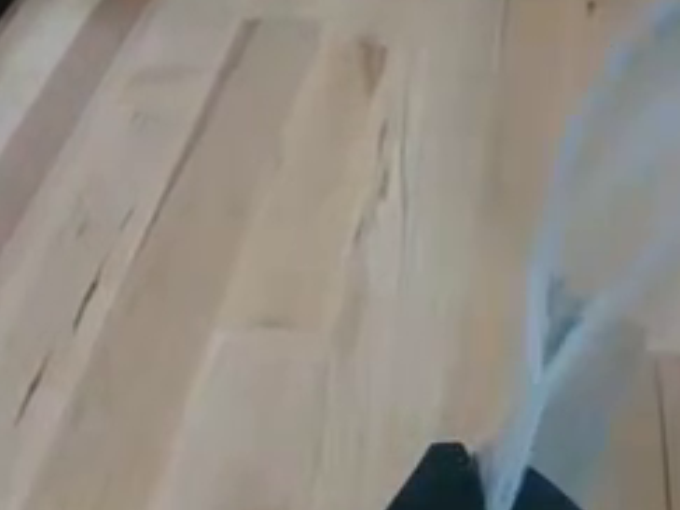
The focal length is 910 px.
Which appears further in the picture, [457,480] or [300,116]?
[300,116]

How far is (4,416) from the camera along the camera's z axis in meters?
0.320

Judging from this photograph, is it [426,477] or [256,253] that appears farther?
[256,253]

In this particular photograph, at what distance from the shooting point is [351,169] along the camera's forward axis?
1.258ft

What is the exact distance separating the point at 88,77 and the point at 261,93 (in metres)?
0.094

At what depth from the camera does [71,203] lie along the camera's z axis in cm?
39.6

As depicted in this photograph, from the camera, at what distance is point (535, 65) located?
1.358 feet

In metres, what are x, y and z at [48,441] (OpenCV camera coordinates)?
(-0.099, 0.064, 0.310)

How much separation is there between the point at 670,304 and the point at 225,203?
18.1 centimetres

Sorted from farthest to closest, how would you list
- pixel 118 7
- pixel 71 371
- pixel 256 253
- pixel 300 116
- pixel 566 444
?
pixel 118 7
pixel 300 116
pixel 256 253
pixel 71 371
pixel 566 444

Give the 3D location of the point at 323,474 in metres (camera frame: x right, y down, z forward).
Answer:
(-0.005, 0.070, 0.284)

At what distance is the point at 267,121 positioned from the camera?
415 mm

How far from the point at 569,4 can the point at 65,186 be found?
0.819 feet

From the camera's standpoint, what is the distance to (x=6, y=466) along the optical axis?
12.02 inches

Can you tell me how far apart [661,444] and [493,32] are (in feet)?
0.764

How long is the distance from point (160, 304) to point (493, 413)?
134 mm

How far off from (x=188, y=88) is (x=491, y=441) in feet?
0.794

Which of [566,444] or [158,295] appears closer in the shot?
[566,444]

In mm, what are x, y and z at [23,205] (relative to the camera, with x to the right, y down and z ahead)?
(-135, -20, 399)

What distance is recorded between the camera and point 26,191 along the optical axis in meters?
0.406

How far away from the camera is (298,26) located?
46.4 cm

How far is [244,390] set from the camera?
1.021 feet

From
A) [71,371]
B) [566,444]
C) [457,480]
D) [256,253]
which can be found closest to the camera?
[457,480]
